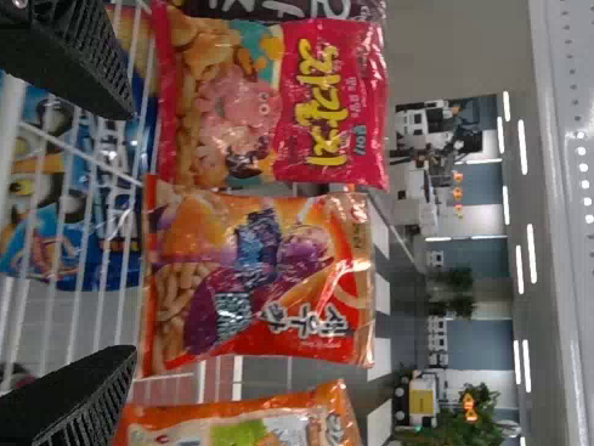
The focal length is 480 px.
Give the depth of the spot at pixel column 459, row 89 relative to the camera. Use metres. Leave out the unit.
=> 2.26
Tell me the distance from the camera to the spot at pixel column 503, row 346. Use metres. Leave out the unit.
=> 7.40
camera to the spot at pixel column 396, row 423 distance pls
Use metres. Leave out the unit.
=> 7.19
